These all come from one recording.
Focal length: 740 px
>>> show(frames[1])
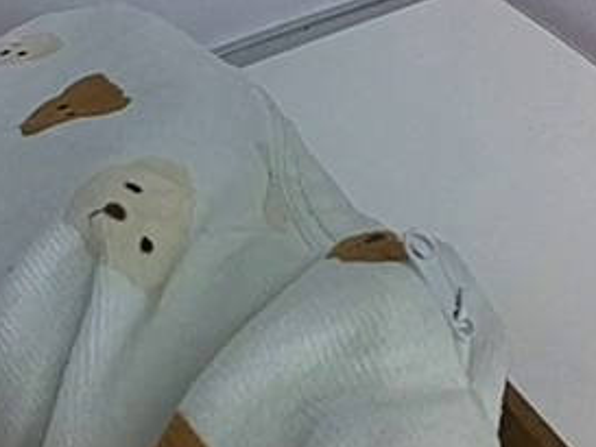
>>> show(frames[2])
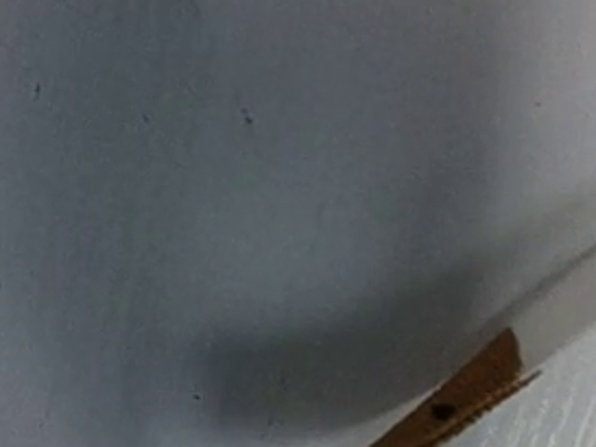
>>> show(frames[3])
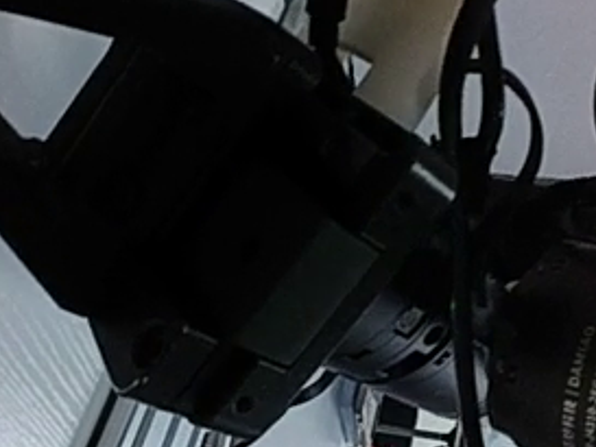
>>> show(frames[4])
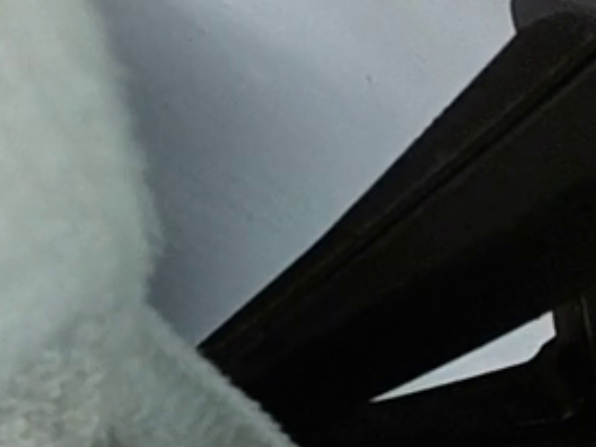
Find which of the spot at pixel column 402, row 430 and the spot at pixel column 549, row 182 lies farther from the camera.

Probably the spot at pixel column 402, row 430.

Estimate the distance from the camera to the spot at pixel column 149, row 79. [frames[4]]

13 centimeters, roughly.

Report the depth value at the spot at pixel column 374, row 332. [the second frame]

11 centimeters.

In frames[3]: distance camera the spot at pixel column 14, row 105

22 centimeters.

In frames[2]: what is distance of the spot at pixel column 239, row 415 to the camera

Looks like 11 centimeters.

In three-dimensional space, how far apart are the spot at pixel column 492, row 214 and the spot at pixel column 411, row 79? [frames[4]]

13 centimeters or so.

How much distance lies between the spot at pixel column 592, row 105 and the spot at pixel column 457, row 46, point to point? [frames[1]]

Estimated: 14 centimeters.

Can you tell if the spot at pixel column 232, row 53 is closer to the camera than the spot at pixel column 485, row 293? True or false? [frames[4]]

false

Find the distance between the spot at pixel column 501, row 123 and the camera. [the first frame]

That's 61 centimeters.

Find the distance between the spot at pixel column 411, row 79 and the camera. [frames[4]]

Close to 19 centimeters.

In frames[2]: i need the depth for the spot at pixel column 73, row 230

Estimated at 10 centimeters.

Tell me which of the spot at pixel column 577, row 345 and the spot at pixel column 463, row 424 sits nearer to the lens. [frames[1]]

The nearer one is the spot at pixel column 463, row 424.

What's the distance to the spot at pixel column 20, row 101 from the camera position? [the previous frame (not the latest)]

22 centimeters from the camera.

